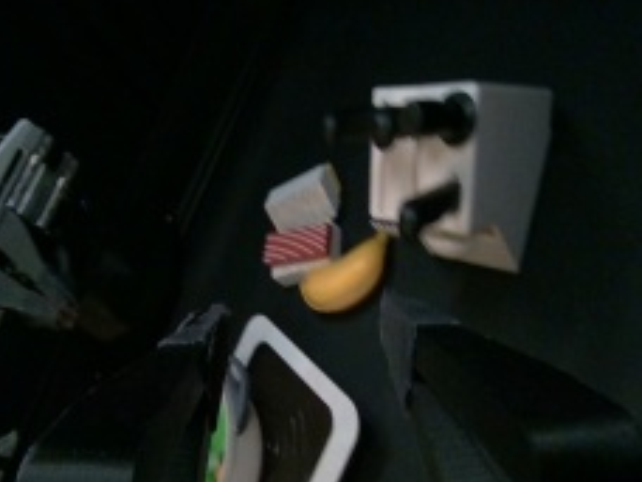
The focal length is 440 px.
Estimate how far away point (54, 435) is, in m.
0.077
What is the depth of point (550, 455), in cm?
7.1
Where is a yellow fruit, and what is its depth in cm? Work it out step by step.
Pixel: (342, 283)
Endpoints: (307, 303), (385, 257)
Size in the image = sqrt((385 - 307)^2 + (303 - 257)^2) = 91 px
Physical size ≈ 8.0 cm
Distance from the camera = focal length * physical size / size in the image = 440 * 8.0 / 91 = 38.7 cm
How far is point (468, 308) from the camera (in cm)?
34.6
